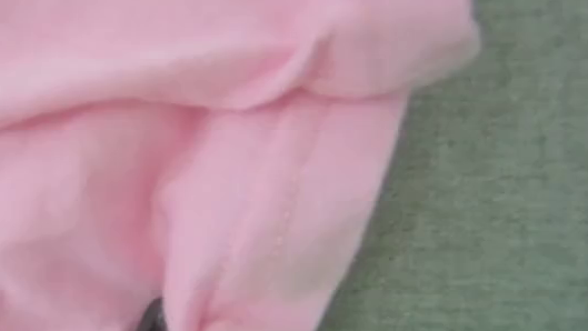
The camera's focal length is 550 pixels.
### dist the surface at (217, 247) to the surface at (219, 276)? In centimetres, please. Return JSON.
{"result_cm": 0.4}

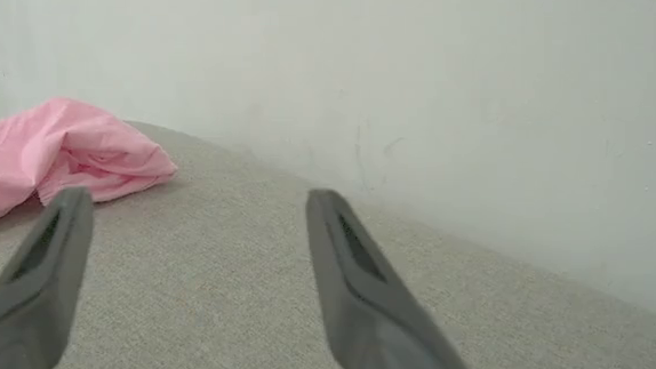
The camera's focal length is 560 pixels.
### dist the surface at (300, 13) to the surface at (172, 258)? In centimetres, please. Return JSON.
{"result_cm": 32.5}

